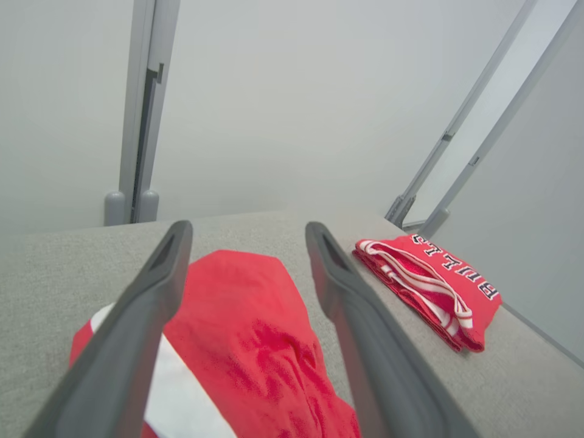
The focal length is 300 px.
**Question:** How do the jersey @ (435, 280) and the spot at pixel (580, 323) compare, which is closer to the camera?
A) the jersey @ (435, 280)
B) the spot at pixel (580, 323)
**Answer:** A

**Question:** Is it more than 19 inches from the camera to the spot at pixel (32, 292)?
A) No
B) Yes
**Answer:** A

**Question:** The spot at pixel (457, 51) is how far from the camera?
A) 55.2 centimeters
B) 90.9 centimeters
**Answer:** B

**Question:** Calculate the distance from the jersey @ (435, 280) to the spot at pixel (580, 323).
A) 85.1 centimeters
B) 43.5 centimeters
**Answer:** A

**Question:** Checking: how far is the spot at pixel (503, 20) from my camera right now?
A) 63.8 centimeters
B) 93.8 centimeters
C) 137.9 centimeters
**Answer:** B

